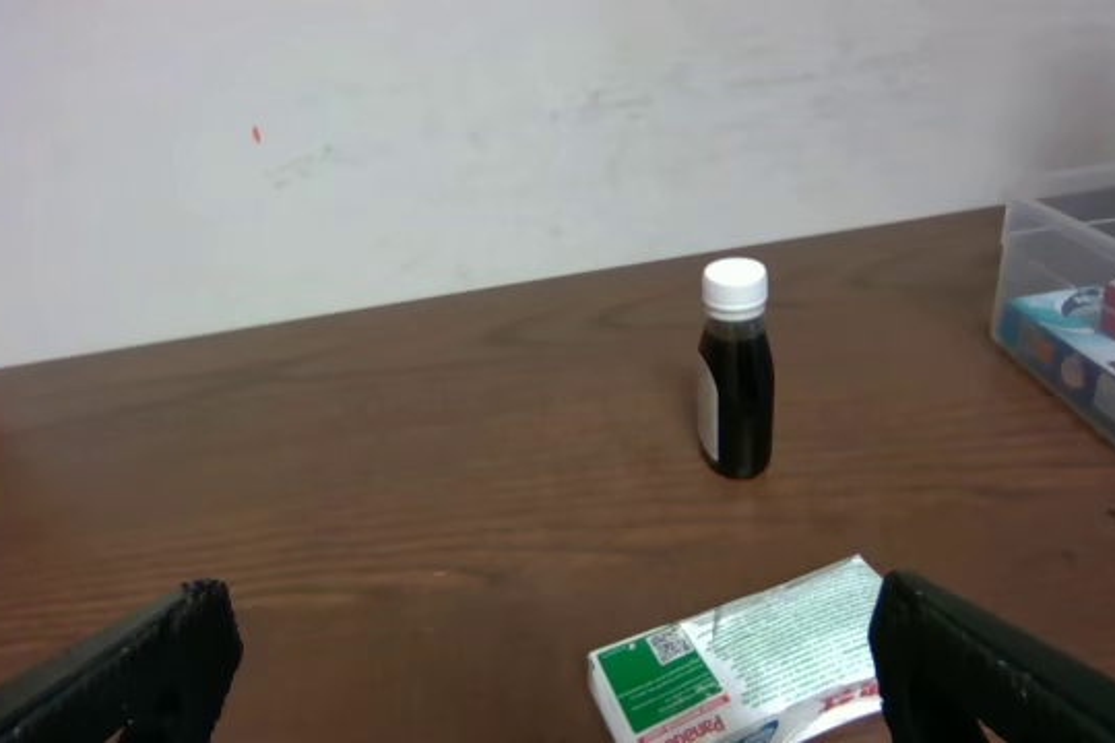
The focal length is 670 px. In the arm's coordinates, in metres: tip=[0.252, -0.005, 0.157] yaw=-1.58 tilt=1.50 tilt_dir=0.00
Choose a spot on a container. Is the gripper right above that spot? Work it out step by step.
Container: at (1099, 234)
Spot straight below the gripper: below the image
Error right in the image ≈ 0.259 m
Error up in the image ≈ 0.237 m
Image right, in the arm's axes = (cos(yaw), sin(yaw)) = (cos(-1.58), sin(-1.58)) = (-0.009, -1.000)
Image up, in the arm's axes = (-sin(yaw), cos(yaw)) = (1.000, -0.009)
Move = error right × image right + error up × image up = 0.259 × (-0.009, -1.000) + 0.237 × (1.000, -0.009) = (0.235, -0.261) m
Goal = tip + move = (0.252, -0.005) + (0.235, -0.261) = (0.487, -0.266) m
Length of the move = √(0.235² + (-0.261)²) = 0.351 m
Lined up (within 0.02 m)? 0.351 ≥ 0.02, so no
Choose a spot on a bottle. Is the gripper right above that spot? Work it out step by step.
Bottle: at (736, 380)
Spot straight below the gripper: below the image
Error right in the image ≈ 0.085 m
Error up in the image ≈ 0.217 m
Image right, in the arm's axes = (cos(yaw), sin(yaw)) = (cos(-1.58), sin(-1.58)) = (-0.009, -1.000)
Image up, in the arm's axes = (-sin(yaw), cos(yaw)) = (1.000, -0.009)
Move = error right × image right + error up × image up = 0.085 × (-0.009, -1.000) + 0.217 × (1.000, -0.009) = (0.216, -0.087) m
Goal = tip + move = (0.252, -0.005) + (0.216, -0.087) = (0.468, -0.092) m
Length of the move = √(0.216² + (-0.087)²) = 0.233 m
Lined up (within 0.02 m)? 0.233 ≥ 0.02, so no
